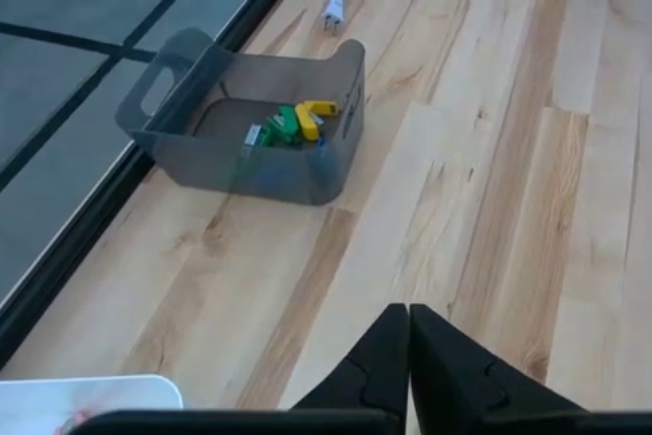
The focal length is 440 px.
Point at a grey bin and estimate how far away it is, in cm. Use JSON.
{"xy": [230, 89], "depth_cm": 47.6}
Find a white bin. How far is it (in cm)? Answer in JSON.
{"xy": [0, 416], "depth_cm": 27.4}
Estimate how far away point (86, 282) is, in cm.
38.0
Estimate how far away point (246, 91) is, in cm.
47.2
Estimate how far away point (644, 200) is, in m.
0.37
